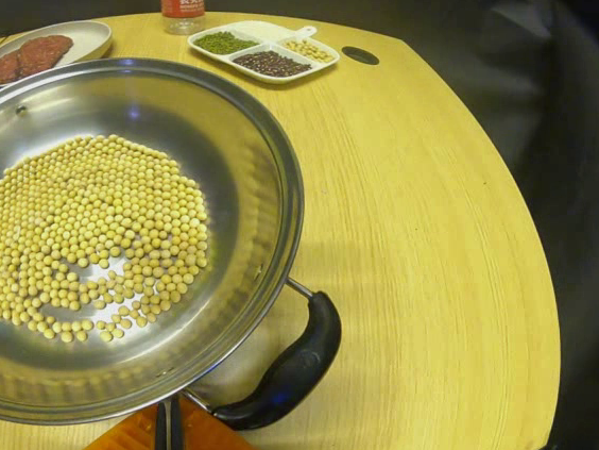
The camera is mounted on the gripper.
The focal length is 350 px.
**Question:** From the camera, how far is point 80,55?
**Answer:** approx. 353 millimetres

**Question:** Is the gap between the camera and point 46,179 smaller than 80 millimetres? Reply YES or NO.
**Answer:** NO

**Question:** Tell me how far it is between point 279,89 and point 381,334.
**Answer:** approx. 287 millimetres

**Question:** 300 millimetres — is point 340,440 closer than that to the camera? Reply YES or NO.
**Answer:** YES

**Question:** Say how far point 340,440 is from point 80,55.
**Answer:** approx. 545 millimetres

